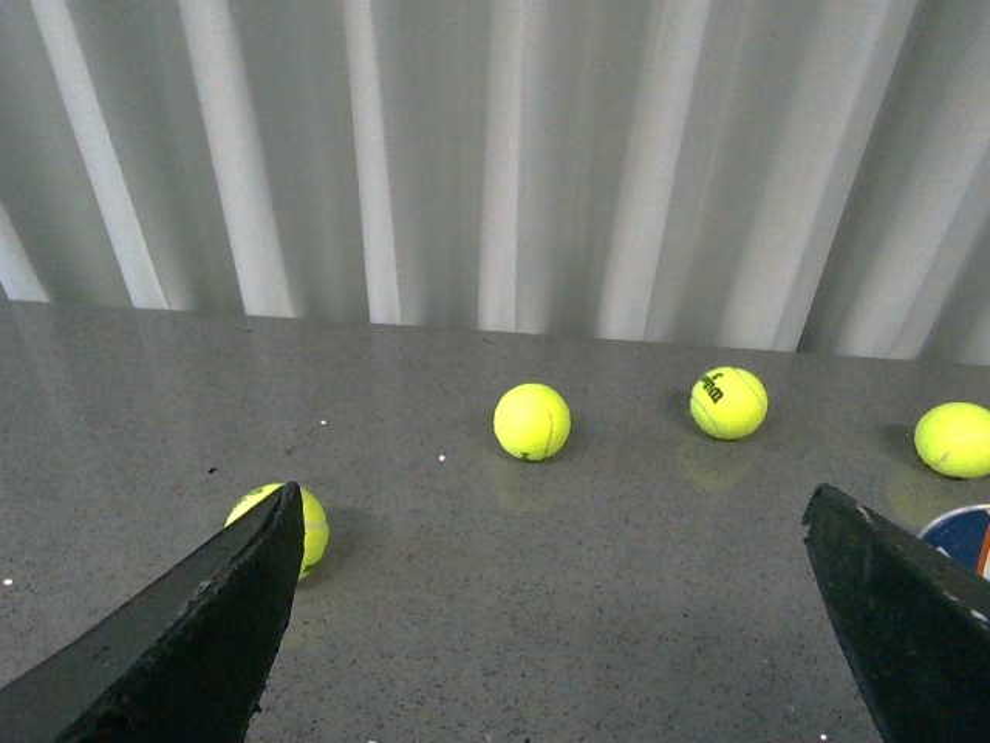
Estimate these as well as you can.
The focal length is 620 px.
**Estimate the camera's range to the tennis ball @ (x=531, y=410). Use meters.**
Looks like 0.523 m.

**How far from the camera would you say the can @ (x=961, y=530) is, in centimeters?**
33.8 cm or so.

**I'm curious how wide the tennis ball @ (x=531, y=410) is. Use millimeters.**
About 66 mm across.

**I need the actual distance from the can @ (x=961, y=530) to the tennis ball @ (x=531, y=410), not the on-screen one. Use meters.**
approx 0.298 m

